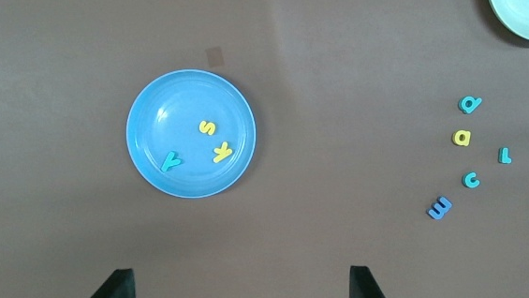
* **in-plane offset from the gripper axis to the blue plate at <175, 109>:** 134 millimetres to the left, 70 millimetres up
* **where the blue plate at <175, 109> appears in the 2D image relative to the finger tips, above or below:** above
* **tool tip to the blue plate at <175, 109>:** 439 millimetres
